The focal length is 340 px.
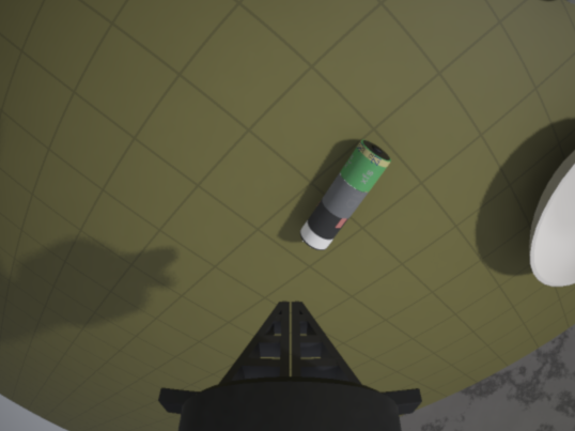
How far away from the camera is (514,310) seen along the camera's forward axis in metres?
0.26

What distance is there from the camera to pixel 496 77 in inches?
5.71

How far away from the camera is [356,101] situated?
0.518ft

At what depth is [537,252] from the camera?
0.19 metres

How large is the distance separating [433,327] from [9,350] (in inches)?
21.57

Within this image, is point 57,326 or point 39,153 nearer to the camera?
point 39,153

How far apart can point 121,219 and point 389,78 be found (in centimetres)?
18.0

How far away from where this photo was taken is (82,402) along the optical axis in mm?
428

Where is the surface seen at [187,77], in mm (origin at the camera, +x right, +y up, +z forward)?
(-49, 67, 151)

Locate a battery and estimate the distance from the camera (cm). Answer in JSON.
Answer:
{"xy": [344, 195], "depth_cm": 17.0}

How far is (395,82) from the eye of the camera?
15.2cm

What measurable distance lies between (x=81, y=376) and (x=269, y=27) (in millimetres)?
462

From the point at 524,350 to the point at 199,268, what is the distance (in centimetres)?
37.1

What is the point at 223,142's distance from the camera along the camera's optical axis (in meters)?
0.17

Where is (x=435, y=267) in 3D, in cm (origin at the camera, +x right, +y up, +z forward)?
(10.6, -3.7, 22.5)

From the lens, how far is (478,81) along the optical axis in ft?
0.48

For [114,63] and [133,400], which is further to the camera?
[133,400]

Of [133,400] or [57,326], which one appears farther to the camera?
[133,400]
